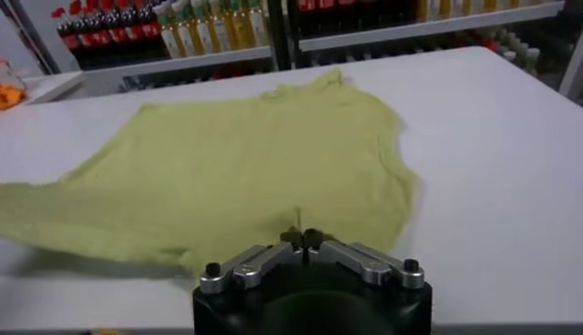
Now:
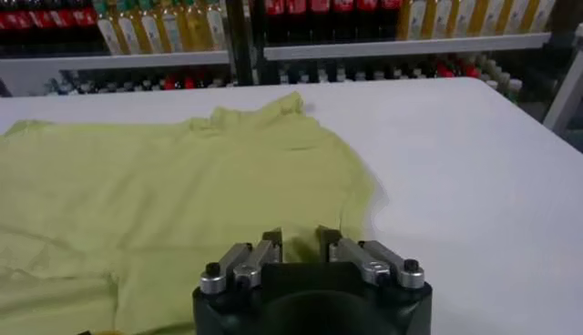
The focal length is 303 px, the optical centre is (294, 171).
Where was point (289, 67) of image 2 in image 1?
[320, 57]
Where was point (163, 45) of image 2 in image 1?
[214, 46]
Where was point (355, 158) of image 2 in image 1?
[385, 108]
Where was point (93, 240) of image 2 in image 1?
[221, 164]
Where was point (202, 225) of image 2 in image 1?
[288, 151]
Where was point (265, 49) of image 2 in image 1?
[300, 42]
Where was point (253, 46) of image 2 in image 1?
[291, 40]
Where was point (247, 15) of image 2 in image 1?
[285, 13]
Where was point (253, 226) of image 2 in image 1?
[321, 149]
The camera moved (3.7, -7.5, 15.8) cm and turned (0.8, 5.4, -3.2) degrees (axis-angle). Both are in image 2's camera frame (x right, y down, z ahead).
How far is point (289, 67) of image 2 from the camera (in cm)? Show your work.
In image 1: (320, 57)
Lens distortion: small
Without the rotation = (320, 57) rotated by (-0.8, -5.4, 3.2) degrees = (297, 63)
Parallax in x = 297 - 289 = 8 px, too small to triangulate
Depth ~ 118.9 cm
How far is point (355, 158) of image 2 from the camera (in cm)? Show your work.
In image 1: (385, 108)
Lens distortion: small
Without the rotation = (385, 108) rotated by (-0.8, -5.4, 3.2) degrees = (358, 118)
Parallax in y = 118 - 158 = -40 px
Pixels from centre = 118 - 171 = -53 px
Depth = (focal length * move down - pixels from centre * move ahead) / parallax = (303 * (-7.5) - (-53) * 15.8) / (-40) = (-2272.5 - (-837.4)) / (-40) = -1435.1 / (-40) = 35.9 cm
